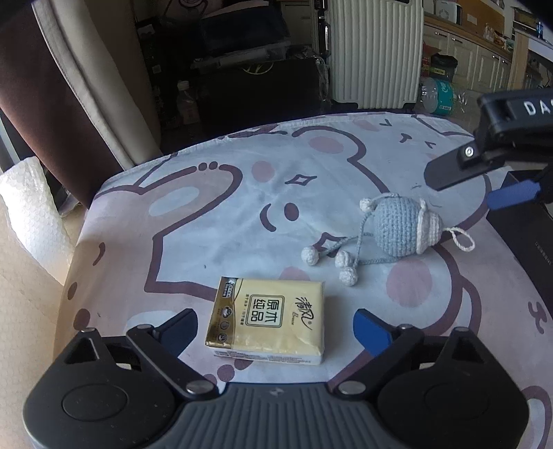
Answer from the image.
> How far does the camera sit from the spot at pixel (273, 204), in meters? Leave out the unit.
0.26
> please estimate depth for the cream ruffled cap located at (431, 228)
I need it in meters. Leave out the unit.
0.17
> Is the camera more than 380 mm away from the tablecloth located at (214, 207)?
No.
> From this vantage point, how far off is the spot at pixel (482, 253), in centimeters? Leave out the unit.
20
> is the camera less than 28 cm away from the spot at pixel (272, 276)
Yes.
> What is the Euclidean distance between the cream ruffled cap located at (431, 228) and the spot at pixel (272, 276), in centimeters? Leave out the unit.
13
